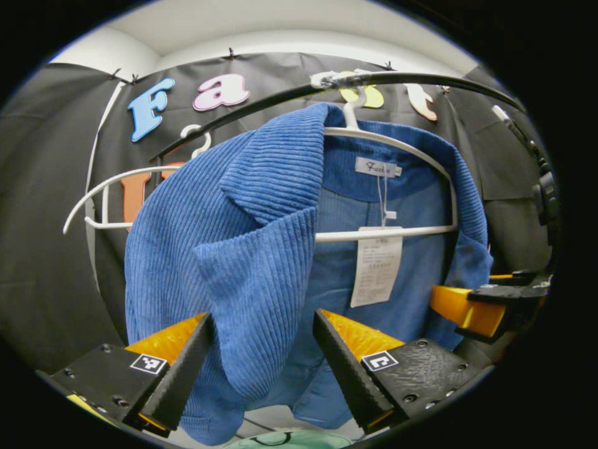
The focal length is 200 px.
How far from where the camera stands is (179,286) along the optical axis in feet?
0.37

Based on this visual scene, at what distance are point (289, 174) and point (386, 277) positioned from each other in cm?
13.9

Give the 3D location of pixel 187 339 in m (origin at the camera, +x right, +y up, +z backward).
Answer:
(-0.058, -0.073, -0.079)

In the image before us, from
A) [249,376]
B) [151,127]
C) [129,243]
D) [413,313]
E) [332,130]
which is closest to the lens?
[249,376]

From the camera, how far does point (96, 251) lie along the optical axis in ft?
1.61

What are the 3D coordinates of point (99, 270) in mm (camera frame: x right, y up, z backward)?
(-810, -220, -488)

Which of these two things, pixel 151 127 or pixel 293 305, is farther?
pixel 151 127

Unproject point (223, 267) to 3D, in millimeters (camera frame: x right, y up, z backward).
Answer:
(-40, -27, -99)

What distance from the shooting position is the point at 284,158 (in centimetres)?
10.8

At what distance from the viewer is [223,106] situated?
570 mm

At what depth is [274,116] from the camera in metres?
0.59

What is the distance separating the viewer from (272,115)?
1.921ft

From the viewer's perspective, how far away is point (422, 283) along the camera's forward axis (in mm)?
168

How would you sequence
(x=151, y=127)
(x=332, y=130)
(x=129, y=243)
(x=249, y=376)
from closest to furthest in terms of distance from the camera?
(x=249, y=376)
(x=129, y=243)
(x=332, y=130)
(x=151, y=127)

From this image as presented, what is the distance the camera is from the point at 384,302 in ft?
0.58

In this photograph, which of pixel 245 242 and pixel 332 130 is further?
pixel 332 130

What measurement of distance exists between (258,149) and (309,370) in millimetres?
319

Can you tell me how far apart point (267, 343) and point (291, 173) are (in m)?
0.11

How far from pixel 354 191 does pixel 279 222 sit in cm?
9.5

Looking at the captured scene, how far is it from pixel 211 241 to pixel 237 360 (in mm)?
88

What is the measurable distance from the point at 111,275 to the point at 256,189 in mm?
870

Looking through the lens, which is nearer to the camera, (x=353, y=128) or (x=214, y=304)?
(x=214, y=304)

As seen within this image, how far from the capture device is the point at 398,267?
16.8 cm
